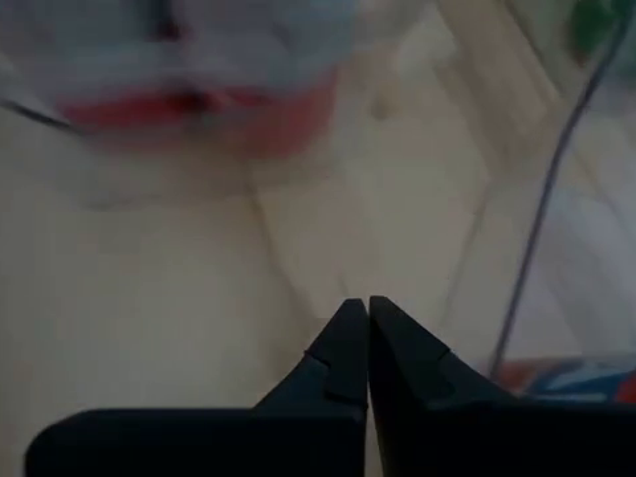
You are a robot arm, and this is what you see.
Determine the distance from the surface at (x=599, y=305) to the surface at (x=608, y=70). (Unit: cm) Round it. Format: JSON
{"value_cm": 13}
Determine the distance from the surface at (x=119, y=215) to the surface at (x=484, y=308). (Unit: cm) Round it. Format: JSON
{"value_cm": 18}
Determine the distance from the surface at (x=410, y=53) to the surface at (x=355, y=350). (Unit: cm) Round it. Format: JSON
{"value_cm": 21}
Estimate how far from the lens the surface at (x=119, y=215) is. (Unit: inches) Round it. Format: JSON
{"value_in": 8}
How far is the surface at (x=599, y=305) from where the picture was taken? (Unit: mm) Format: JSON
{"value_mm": 201}
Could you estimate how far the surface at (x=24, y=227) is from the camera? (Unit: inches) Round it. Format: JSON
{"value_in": 8}
